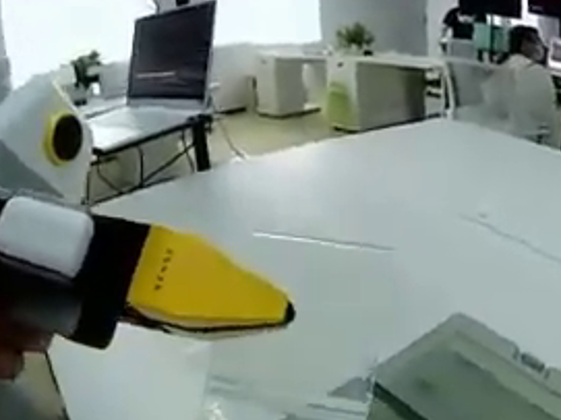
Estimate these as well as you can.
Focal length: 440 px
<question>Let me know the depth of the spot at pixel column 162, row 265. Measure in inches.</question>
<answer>Maybe 5.0 in.</answer>
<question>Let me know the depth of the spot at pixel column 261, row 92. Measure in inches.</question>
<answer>Maybe 187.6 in.</answer>
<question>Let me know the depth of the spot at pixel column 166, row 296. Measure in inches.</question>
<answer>Maybe 4.8 in.</answer>
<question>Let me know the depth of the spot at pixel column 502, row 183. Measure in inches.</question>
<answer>Maybe 30.1 in.</answer>
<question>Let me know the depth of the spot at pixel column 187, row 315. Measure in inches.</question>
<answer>Maybe 4.9 in.</answer>
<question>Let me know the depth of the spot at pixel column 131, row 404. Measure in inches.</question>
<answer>Maybe 12.6 in.</answer>
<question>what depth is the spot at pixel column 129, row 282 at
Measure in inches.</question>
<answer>I'd say 4.8 in.</answer>
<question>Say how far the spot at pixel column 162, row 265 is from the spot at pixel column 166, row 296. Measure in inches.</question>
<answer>Roughly 0.4 in in a straight line.</answer>
